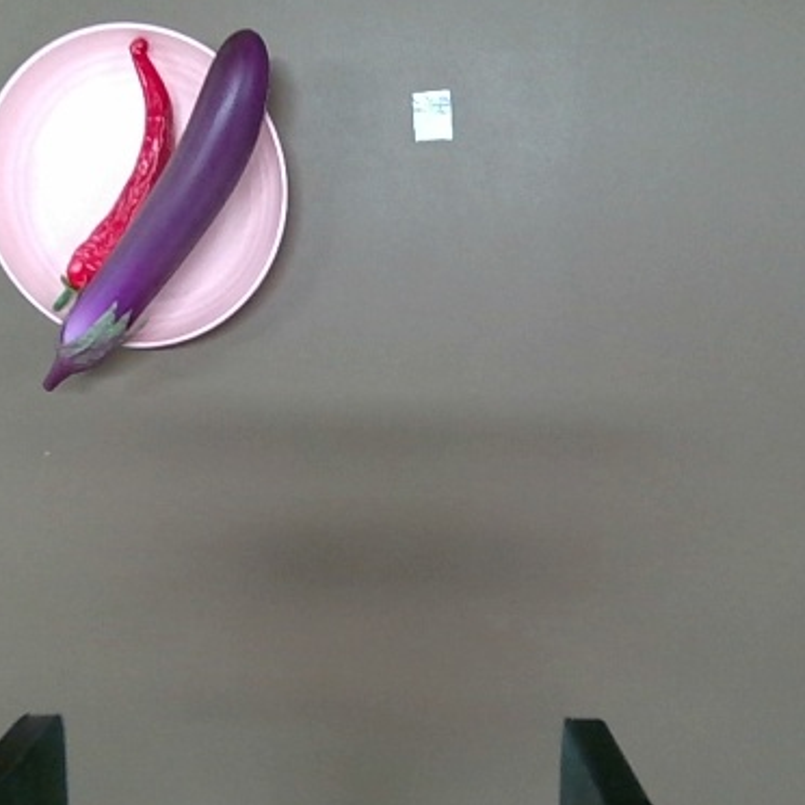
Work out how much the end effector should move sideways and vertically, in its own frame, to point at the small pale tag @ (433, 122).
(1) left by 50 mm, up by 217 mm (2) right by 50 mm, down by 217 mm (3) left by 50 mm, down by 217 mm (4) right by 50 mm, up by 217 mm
4
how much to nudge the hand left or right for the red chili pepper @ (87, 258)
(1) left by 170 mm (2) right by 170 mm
1
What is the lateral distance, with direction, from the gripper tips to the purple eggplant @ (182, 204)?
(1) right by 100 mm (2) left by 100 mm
2
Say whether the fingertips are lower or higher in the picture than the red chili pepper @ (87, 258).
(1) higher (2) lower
2
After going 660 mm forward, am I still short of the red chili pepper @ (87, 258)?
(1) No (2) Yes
1
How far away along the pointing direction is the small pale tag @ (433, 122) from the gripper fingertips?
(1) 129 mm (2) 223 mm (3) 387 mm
3
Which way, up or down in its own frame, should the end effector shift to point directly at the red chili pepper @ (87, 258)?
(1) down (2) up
2
